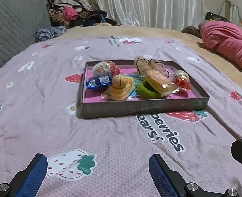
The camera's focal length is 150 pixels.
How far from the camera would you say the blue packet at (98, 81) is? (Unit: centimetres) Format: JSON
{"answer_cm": 36.5}
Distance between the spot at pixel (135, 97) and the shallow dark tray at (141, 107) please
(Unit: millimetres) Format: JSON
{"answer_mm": 56}
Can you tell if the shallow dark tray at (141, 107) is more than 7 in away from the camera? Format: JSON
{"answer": true}
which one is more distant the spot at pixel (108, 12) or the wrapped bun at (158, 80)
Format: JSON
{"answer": "spot at pixel (108, 12)"}
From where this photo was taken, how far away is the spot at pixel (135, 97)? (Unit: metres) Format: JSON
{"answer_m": 0.366}
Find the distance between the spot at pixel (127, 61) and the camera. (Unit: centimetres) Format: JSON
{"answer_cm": 49.8}
